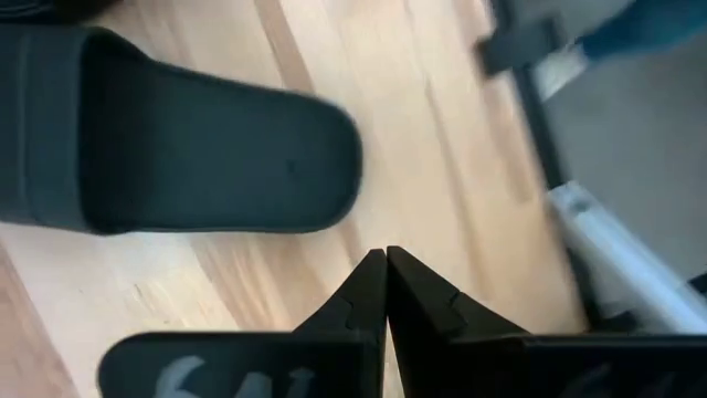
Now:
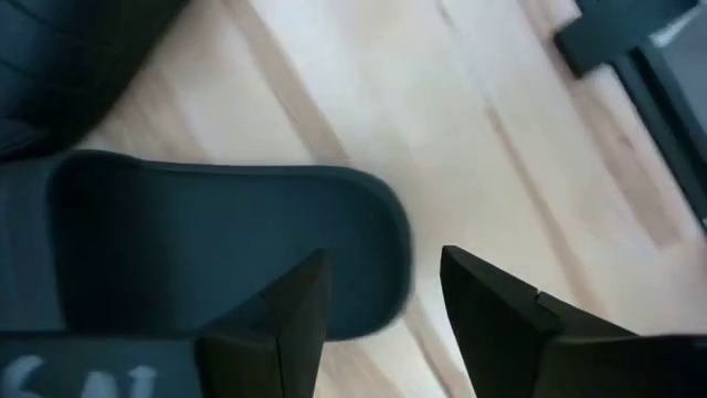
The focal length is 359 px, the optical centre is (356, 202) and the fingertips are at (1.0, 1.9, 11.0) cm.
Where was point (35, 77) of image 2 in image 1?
out of view
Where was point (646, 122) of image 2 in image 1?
[525, 118]
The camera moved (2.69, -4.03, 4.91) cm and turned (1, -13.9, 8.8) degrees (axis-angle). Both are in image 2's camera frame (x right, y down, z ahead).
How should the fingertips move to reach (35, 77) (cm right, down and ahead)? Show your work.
Match in image 1: out of view, so can't triangulate
Depth ≈ 15.1 cm
Right of the camera ≈ -13.7 cm
Down from the camera ≈ -5.3 cm
From the fingertips = (right, down, depth) - fingertips = (-13.7, -5.3, 15.1) - (1.0, 1.9, 11.0) = (-14.7, -7.2, 4.1) cm
Between the fingers? no
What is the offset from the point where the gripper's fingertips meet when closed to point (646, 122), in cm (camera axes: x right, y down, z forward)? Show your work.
Match in image 1: (525, 118)
Lens distortion: small
With the camera's turn undone = (525, 118) rotated by (-1, 13.9, -8.8) degrees = (628, 76)
Parallax in y = 76 - 122 = -46 px
Pixels from centre = 76 - 202 = -126 px
Depth = (focal length · move down - pixels from centre · move ahead) / parallax = (359 · (-4.03) - (-126) · 4.91) / (-46) = (-1446.77 - (-618.66)) / (-46) = -828.11 / (-46) = 18.0 cm
Right of the camera ≈ 14.8 cm
Down from the camera ≈ -4.1 cm
From the fingertips = (right, down, depth) - fingertips = (14.8, -4.1, 18.0) - (1.0, 1.9, 11.0) = (13.8, -6.0, 7.0) cm
Between the fingers? no
